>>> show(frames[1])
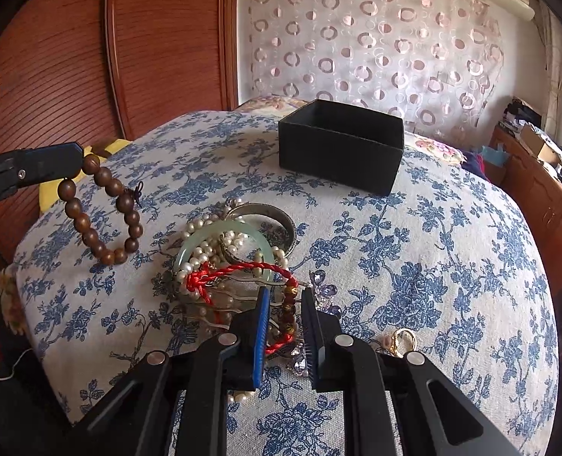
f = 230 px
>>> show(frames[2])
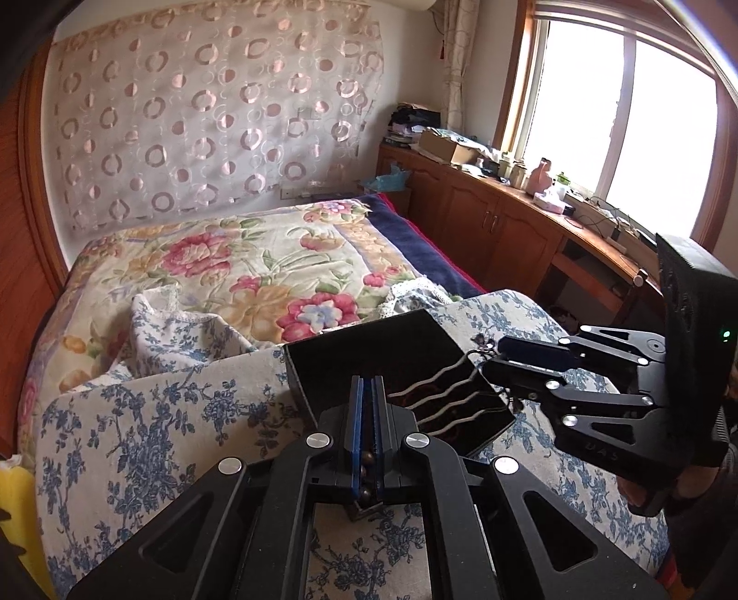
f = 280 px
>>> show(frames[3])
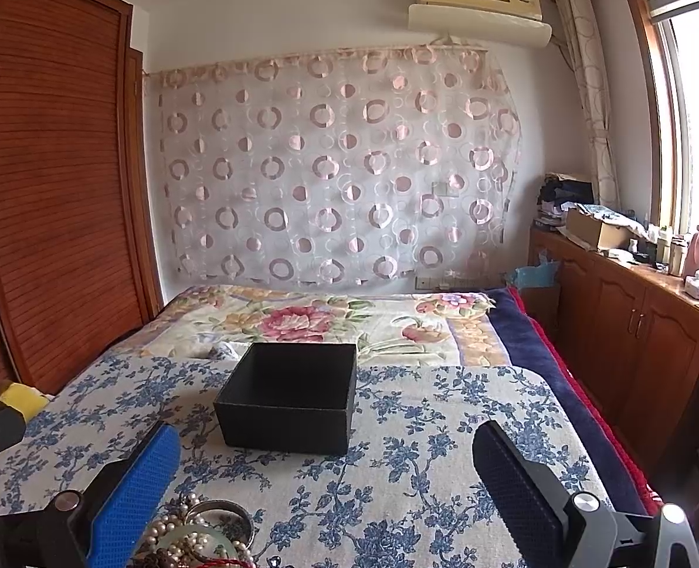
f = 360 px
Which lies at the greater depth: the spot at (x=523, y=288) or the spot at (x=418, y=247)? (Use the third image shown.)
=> The spot at (x=418, y=247) is farther.
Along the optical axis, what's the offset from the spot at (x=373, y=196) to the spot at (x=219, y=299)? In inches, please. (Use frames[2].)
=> Looks like -25.8 in.
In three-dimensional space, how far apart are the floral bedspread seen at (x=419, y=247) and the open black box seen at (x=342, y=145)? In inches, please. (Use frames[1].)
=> Around 4.6 in.
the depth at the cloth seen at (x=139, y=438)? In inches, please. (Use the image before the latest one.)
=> Looks like 6.4 in.
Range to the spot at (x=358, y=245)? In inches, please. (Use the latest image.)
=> Roughly 87.4 in.
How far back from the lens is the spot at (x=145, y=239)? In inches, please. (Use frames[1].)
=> Looks like 7.3 in.
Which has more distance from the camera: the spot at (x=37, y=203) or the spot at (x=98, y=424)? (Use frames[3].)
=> The spot at (x=37, y=203), it's more distant.
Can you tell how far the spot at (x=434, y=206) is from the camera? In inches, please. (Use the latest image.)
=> It's about 83.2 in away.
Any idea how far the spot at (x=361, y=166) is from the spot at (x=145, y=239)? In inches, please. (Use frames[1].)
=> My estimate is 8.4 in.
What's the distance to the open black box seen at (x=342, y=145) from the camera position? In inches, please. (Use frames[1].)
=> The camera is 8.2 in from the open black box seen at (x=342, y=145).
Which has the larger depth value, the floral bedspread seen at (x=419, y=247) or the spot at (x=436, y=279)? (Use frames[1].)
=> The floral bedspread seen at (x=419, y=247) is more distant.
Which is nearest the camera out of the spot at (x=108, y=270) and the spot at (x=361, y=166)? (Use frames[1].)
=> Should be the spot at (x=108, y=270).
